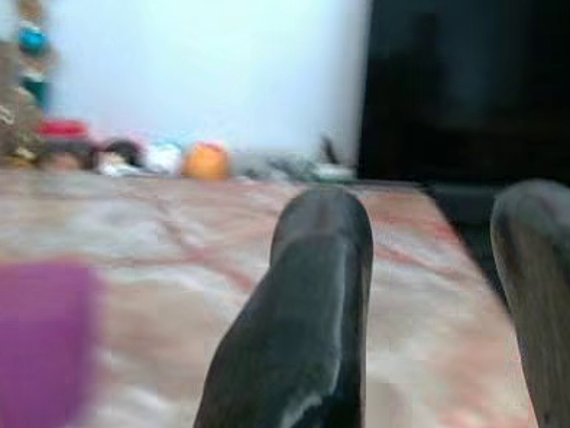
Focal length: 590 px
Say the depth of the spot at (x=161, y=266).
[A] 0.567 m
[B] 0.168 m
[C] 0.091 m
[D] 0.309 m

[A]

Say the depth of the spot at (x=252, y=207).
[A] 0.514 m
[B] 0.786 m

[B]

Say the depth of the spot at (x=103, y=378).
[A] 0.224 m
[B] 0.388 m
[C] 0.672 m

[B]

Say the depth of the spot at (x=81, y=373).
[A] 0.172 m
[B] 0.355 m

[B]

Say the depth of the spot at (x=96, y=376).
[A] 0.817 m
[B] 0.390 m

[B]

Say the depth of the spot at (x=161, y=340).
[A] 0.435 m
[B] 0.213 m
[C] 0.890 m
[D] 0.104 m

[A]

